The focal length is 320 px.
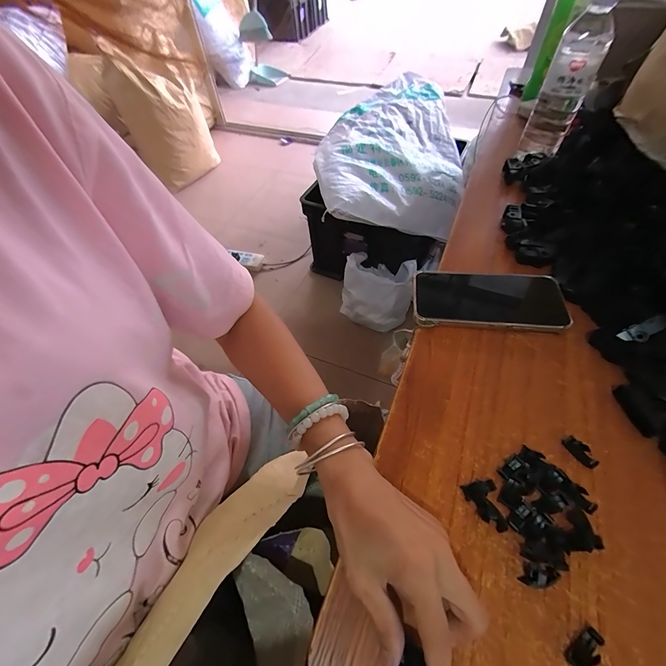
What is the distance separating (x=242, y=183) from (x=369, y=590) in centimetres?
206.8

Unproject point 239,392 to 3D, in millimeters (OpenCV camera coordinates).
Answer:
(-129, 82, 441)

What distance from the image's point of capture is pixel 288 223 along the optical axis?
1.547 m

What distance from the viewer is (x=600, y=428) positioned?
288mm

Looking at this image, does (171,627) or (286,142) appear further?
(286,142)

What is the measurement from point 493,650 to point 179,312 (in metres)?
0.320

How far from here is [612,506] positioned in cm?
25.1

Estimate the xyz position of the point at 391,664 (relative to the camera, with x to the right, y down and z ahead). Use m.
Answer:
(0.035, 0.201, 0.193)

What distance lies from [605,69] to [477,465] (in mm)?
703

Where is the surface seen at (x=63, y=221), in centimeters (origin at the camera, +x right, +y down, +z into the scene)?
(-12.6, -5.2, 14.9)

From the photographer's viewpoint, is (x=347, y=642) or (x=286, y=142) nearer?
(x=347, y=642)

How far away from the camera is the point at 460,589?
19.0 centimetres

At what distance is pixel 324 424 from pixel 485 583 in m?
0.161

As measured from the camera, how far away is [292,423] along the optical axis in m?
0.258

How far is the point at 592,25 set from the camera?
39.5cm

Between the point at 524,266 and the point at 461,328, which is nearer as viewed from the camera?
the point at 461,328

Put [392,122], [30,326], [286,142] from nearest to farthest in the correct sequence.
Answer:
[30,326] → [392,122] → [286,142]

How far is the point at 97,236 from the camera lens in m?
0.166

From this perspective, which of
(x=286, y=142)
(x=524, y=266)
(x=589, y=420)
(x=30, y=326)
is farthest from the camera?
(x=286, y=142)

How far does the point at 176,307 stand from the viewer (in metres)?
0.242

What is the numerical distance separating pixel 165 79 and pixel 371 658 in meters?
1.872

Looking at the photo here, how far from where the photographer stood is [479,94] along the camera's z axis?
2.195m
